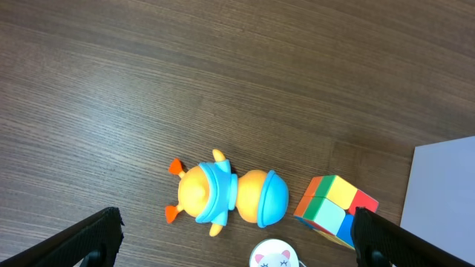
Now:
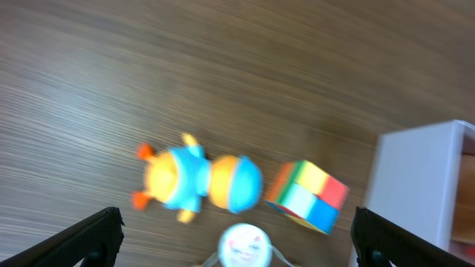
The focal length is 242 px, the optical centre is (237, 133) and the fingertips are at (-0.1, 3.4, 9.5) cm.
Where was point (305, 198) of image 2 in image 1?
[333, 212]
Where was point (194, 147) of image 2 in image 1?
[222, 163]
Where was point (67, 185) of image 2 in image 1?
[106, 199]
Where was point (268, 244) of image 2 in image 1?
[297, 260]
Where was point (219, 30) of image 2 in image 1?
[243, 47]
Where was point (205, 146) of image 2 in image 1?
[232, 160]
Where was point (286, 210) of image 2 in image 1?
[315, 225]
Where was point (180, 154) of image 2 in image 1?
[209, 169]
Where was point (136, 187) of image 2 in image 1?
[168, 201]
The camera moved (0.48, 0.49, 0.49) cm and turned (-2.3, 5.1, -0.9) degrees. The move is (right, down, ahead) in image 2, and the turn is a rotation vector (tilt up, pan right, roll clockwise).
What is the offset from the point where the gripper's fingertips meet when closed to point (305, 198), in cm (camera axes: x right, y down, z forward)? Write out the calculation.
In image 1: (333, 212)
Lens distortion: small
Corrected for the turn = (333, 212) rotated by (2.3, -5.1, 0.9) degrees = (307, 200)
Shift in x = 307 − 305 = 2 px, too small to triangulate
Depth ≈ 22.2 cm
Right of the camera = (x − centre x) × depth ÷ focal length = (305 − 237) × 22.2 ÷ 242 = 6.2 cm
Down from the camera = (y − centre y) × depth ÷ focal length = (198 − 133) × 22.2 ÷ 242 = 6.0 cm
Offset = (right, down, depth) − fingertips = (6.2, 6.0, 22.2) − (-0.1, 3.4, 9.5) = (6.3, 2.6, 12.7) cm
Between the fingers? no
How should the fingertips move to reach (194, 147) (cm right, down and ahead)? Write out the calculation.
In image 1: (222, 163)
Lens distortion: small
Corrected for the turn = (222, 163) rotated by (2.3, -5.1, 0.9) degrees = (200, 153)
Shift in x = 200 − 194 = 6 px, too small to triangulate
Depth ≈ 22.7 cm
Right of the camera = (x − centre x) × depth ÷ focal length = (194 − 237) × 22.7 ÷ 242 = -4.0 cm
Down from the camera = (y − centre y) × depth ÷ focal length = (147 − 133) × 22.7 ÷ 242 = 1.3 cm
Offset = (right, down, depth) − fingertips = (-4.0, 1.3, 22.7) − (-0.1, 3.4, 9.5) = (-3.9, -2.1, 13.2) cm
Between the fingers? no
